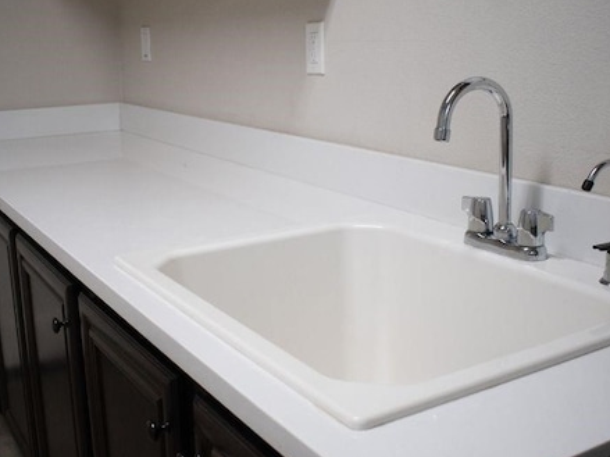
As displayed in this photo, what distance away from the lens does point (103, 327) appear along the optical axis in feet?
3.99

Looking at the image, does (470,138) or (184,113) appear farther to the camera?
(184,113)

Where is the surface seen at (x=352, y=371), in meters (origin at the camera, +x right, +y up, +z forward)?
(0.08, -0.24, 1.33)

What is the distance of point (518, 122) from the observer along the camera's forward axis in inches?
48.9

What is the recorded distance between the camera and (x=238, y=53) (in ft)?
6.59

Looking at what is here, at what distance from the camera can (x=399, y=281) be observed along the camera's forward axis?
1.35 metres

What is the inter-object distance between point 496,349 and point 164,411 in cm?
49

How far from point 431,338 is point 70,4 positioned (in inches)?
76.6

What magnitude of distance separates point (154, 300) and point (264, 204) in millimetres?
739

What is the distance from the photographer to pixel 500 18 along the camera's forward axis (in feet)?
4.08

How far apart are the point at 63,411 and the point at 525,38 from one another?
44.8 inches

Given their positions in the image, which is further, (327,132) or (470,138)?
(327,132)

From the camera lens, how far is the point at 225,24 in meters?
2.05

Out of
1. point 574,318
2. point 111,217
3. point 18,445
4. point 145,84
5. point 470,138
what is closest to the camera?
point 574,318

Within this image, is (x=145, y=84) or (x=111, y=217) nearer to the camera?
(x=111, y=217)

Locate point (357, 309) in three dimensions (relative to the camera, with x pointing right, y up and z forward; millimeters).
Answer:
(94, -143, 1390)

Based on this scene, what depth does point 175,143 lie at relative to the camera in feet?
7.64

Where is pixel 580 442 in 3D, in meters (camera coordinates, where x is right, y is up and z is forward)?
(0.23, -0.18, 0.67)

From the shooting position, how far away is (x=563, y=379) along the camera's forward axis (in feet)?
2.59

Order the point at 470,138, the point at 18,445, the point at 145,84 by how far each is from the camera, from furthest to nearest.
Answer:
the point at 145,84 > the point at 18,445 > the point at 470,138

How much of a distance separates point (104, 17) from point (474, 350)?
202 cm

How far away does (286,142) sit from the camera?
179 centimetres

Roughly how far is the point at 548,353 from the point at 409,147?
2.35 ft
